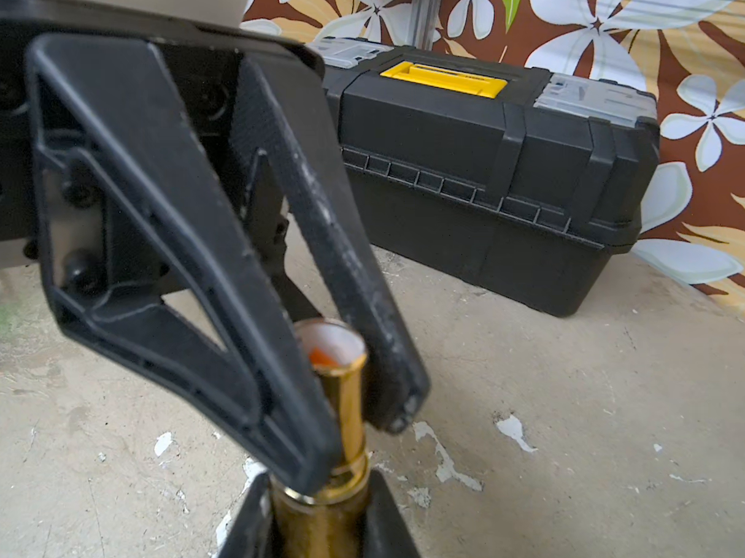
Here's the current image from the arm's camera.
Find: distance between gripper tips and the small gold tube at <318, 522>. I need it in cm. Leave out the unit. 2
